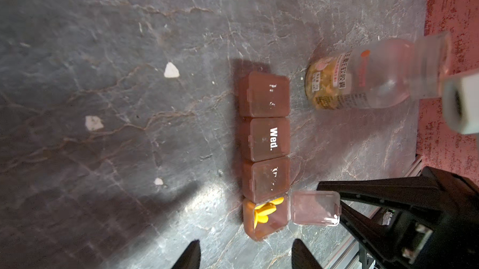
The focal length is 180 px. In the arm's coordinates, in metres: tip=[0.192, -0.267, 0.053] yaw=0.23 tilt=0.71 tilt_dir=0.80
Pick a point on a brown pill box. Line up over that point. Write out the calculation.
Brown pill box: at (264, 97)
Going straight down, the gripper lands at: (206, 216)
Offset right in the image: about 0.035 m
Offset up in the image: about 0.079 m
Image right, in the arm's axes = (cos(yaw), sin(yaw)) = (cos(0.23), sin(0.23)) = (0.974, 0.228)
Image up, in the arm's axes = (-sin(yaw), cos(yaw)) = (-0.228, 0.974)
Move = offset right * image right + offset up * image up = 0.035 * (0.974, 0.228) + 0.079 * (-0.228, 0.974) = (0.016, 0.085) m
Goal = tip + move = (0.192, -0.267) + (0.016, 0.085) = (0.208, -0.182) m
Length of the move = sqrt(0.016^2 + 0.085^2) = 0.086 m
Lined up already (within 0.02 m)? 0.086 >= 0.02, so no
